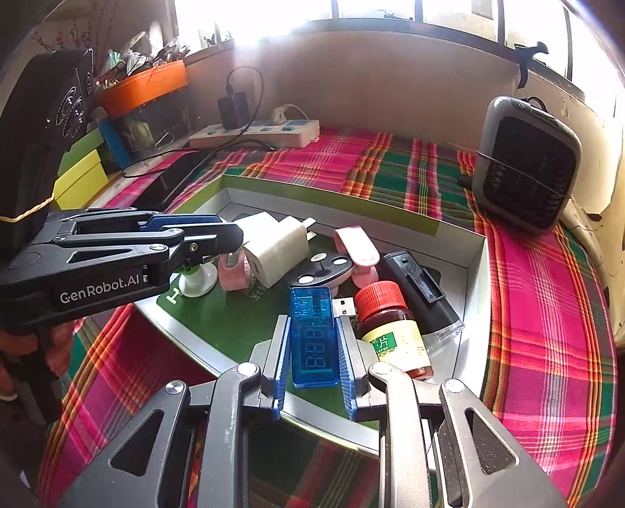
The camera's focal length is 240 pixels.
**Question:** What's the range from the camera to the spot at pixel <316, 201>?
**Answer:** Approximately 186 millimetres

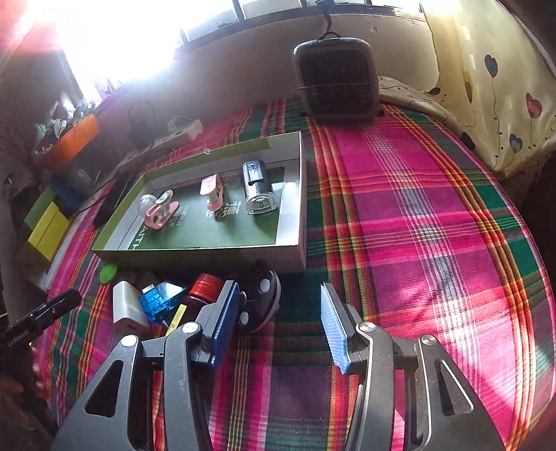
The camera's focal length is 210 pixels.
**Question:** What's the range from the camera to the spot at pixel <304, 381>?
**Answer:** Approximately 103 millimetres

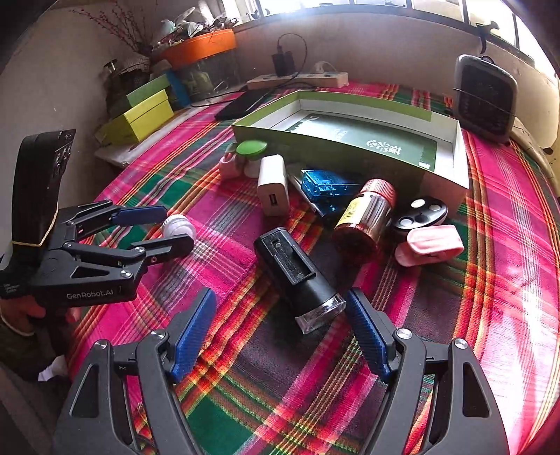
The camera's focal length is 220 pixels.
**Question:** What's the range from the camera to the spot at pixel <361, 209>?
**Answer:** Approximately 120 millimetres

